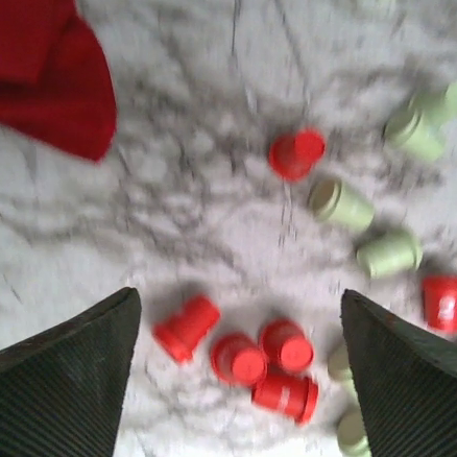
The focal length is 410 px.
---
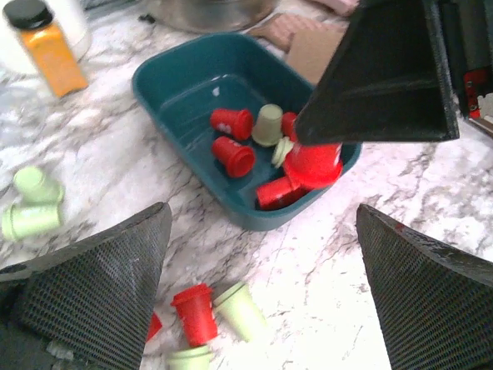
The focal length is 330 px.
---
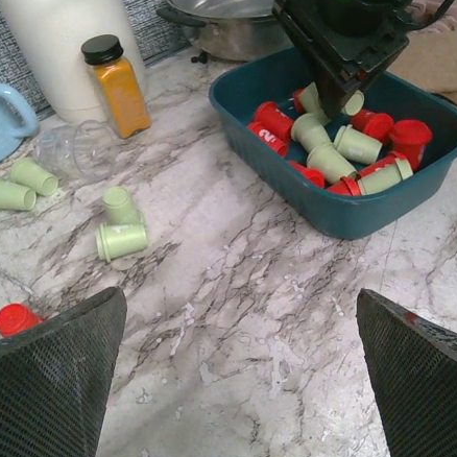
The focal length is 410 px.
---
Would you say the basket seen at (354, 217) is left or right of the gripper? right
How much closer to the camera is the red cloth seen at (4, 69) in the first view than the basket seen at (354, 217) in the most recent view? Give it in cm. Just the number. 9.3
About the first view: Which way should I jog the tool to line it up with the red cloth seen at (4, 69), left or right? left
